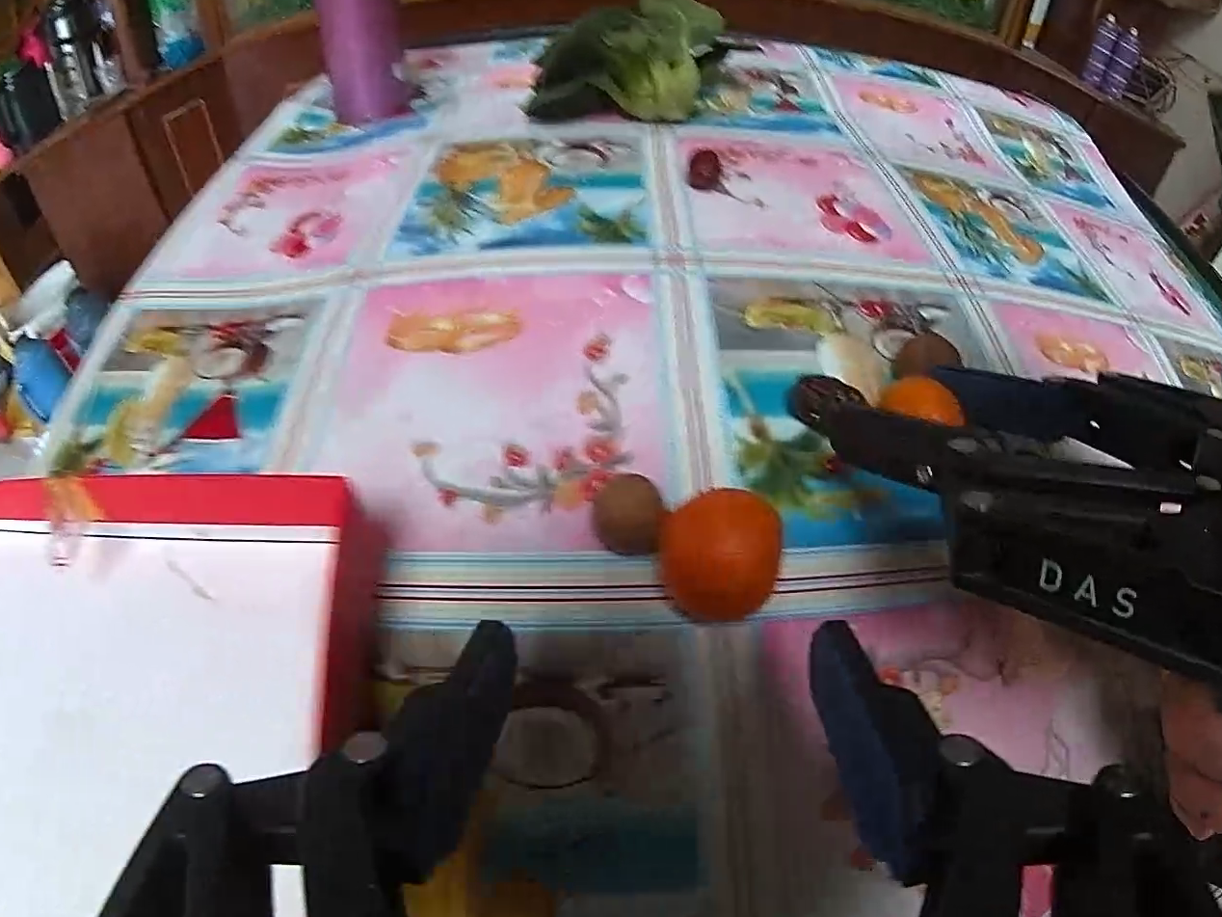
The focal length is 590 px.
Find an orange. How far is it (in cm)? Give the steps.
Location: (722, 542)
Opposite edges: (720, 489), (720, 620)
Span in the image = 620 − 489 = 131 px
Real span ≈ 3.2 cm
Distance = focal length × real span ÷ span in the image = 590 × 3.2 ÷ 131 = 14.4 cm
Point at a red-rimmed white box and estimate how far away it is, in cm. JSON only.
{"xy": [208, 621], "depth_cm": 13.1}
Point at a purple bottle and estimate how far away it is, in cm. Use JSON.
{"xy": [358, 41], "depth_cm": 28.2}
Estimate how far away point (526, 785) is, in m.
0.130
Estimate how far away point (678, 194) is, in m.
0.277
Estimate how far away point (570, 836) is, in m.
0.123
